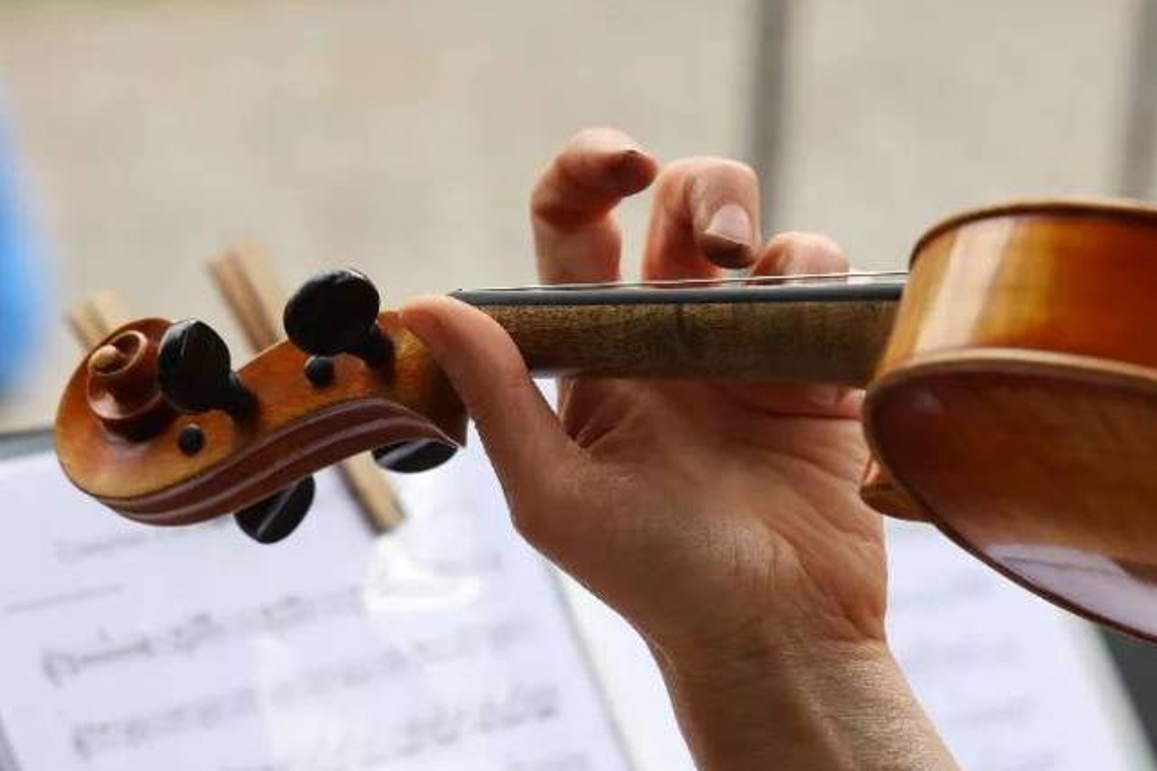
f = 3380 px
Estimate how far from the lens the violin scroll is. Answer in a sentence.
The estimated depth of the violin scroll from the camera is 87.5 cm.
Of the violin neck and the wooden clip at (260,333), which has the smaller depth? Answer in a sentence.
From the camera's viewpoint, the closer of the violin neck and the wooden clip at (260,333) is the violin neck.
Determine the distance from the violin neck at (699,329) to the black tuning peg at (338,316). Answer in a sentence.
The real-world distance between the violin neck at (699,329) and the black tuning peg at (338,316) is approximately 9.1 cm.
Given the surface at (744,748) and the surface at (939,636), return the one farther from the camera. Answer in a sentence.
As for the surface at (744,748) and the surface at (939,636), the farther away is the surface at (939,636).
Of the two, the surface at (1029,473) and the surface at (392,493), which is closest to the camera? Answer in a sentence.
For the surface at (1029,473) versus the surface at (392,493), closer to the camera is the surface at (1029,473).
